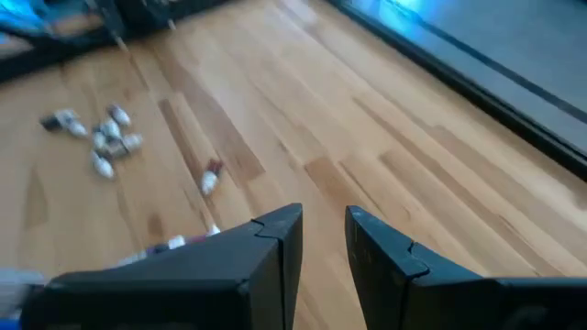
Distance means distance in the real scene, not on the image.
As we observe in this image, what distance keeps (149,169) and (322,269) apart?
0.898 feet

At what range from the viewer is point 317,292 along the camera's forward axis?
0.306 meters

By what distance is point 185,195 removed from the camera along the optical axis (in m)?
0.384

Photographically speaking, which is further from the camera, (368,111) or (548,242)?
(368,111)

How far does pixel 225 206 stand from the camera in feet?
1.219

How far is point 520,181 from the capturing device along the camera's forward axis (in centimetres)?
36.2

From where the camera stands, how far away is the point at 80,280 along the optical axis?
0.037 m

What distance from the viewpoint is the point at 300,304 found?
11.84 inches

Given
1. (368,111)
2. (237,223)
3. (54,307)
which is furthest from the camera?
(368,111)

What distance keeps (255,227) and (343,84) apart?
0.438 m

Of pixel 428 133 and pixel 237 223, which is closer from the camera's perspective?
pixel 237 223

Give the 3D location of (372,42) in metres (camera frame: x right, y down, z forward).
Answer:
(0.134, -0.224, 0.544)

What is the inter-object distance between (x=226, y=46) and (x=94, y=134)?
277 mm

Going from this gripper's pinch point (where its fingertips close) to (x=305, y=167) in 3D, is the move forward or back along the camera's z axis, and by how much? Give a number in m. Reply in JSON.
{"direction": "forward", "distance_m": 0.288}

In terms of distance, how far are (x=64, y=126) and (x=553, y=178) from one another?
688 mm

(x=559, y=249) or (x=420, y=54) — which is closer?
(x=559, y=249)

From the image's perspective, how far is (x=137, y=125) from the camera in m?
0.465

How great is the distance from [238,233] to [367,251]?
0.114ft

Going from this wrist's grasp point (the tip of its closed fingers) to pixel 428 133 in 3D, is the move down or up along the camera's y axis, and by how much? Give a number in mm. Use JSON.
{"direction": "up", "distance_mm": 62}

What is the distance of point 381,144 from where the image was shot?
41.0 centimetres

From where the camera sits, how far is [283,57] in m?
0.538

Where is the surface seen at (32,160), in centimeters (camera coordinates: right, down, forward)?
(-39.5, -0.6, 43.6)

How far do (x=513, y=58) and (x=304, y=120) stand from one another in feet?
6.170

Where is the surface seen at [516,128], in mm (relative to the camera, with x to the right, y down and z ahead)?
(298, -49, 405)

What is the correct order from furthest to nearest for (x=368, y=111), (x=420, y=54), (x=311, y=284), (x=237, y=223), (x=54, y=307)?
(x=420, y=54) → (x=368, y=111) → (x=237, y=223) → (x=311, y=284) → (x=54, y=307)

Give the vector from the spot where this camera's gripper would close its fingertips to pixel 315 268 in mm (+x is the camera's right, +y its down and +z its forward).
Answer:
(7, 93, 211)

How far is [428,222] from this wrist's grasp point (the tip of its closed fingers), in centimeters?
27.3
